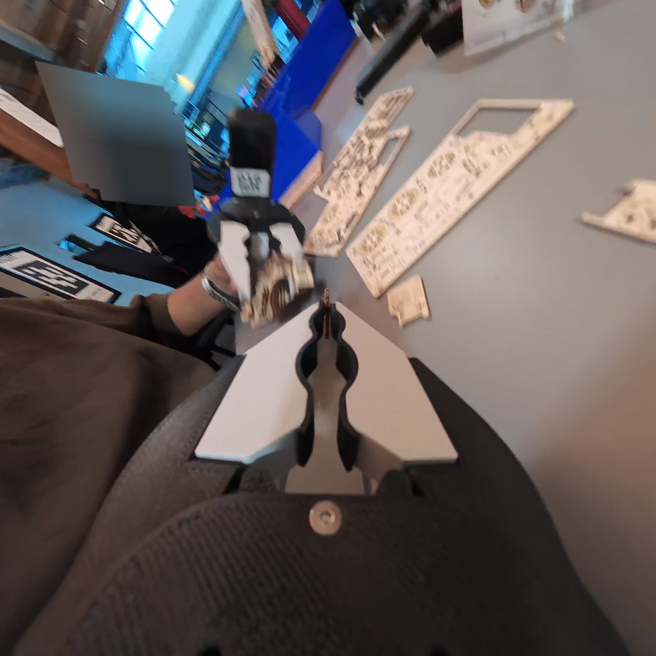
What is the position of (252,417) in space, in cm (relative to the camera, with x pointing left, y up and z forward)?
(2.0, -2.4, 7.3)

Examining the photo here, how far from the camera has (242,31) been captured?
445.2 cm

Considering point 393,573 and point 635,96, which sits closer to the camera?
point 393,573

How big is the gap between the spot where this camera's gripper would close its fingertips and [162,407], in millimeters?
284

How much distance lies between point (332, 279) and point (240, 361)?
0.688 ft

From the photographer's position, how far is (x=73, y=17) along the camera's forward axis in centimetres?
399.4

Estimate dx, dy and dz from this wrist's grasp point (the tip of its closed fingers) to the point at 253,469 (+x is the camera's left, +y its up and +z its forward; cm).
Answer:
(1.7, -4.6, -9.1)

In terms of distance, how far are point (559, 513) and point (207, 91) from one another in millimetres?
6778

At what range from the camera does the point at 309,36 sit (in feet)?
2.330

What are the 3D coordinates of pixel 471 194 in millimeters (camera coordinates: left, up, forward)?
(-101, 93, 193)

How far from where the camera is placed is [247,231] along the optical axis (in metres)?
0.262

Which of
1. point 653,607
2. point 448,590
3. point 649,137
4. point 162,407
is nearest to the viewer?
point 448,590

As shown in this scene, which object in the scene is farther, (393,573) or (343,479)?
(343,479)

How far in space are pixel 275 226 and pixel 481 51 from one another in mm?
260

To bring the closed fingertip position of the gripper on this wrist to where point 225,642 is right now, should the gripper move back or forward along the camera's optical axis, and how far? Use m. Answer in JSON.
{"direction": "back", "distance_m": 0.115}

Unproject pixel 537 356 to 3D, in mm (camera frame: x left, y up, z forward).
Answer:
(-95, -13, 124)

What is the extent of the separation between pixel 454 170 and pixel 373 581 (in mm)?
256

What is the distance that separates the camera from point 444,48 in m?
0.329

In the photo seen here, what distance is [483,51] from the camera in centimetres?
26.4

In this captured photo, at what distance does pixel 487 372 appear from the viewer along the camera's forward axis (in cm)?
13.6

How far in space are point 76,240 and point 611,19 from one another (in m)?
5.585

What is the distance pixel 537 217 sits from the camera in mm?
152

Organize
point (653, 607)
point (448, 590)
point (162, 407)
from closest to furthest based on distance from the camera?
point (448, 590), point (653, 607), point (162, 407)

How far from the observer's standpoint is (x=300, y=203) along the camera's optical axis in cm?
48.6

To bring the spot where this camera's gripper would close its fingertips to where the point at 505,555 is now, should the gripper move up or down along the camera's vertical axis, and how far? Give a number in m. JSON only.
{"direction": "down", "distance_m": 0.052}

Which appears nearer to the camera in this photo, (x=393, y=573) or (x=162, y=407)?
(x=393, y=573)

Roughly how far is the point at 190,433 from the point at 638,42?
0.950ft
